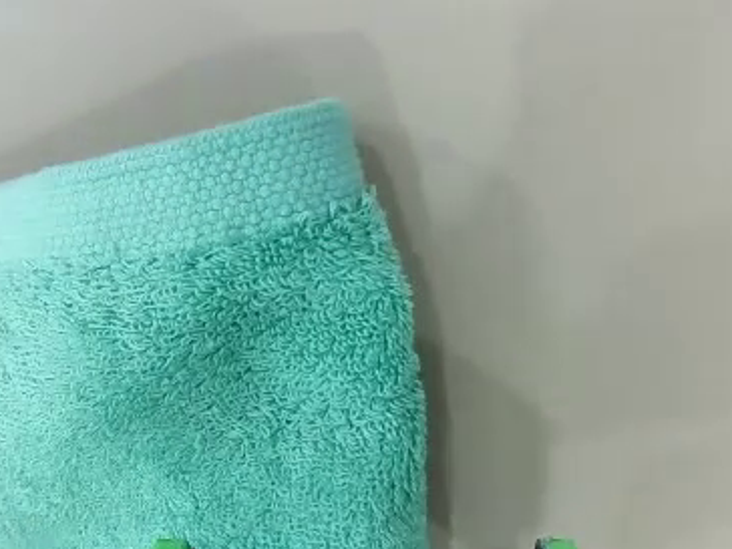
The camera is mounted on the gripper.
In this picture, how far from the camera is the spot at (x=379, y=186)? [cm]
Approx. 15.4 centimetres.

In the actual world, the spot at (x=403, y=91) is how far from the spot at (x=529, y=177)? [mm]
Approx. 32 millimetres.

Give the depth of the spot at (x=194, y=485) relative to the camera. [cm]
Approx. 14.5 centimetres.

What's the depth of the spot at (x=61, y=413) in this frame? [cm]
Approx. 14.6 centimetres.

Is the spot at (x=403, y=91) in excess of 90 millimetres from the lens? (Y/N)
Y.

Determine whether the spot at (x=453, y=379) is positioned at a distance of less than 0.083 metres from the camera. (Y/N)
N.

